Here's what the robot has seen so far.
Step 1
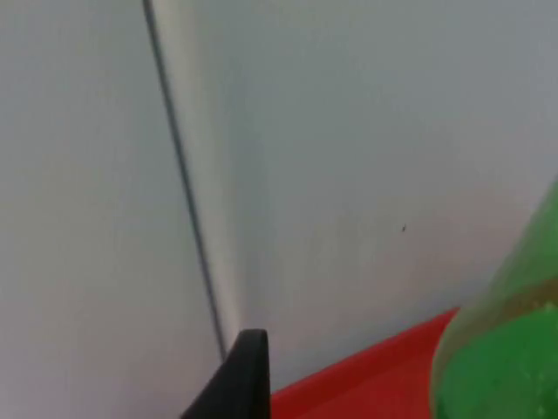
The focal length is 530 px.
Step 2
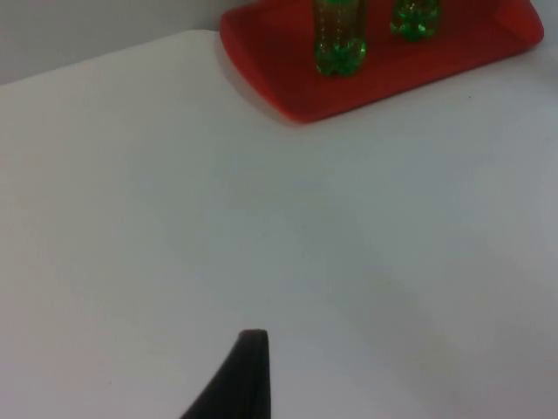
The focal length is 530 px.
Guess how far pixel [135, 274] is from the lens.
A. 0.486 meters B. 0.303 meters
A
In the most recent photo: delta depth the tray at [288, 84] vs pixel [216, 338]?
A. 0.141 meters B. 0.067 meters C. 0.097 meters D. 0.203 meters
D
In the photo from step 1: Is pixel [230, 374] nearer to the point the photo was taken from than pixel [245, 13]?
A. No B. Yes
B
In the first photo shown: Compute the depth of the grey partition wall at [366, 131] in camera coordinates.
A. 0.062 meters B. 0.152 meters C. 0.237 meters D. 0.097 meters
C
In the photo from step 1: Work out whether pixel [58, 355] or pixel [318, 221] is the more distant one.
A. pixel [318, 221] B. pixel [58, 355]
A
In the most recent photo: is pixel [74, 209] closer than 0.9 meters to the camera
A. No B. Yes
B
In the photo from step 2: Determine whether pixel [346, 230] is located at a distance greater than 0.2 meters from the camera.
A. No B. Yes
B
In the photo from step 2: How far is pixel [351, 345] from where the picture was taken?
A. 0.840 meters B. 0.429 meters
B
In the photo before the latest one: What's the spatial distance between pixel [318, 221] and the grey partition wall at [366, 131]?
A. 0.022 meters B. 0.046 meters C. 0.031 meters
B
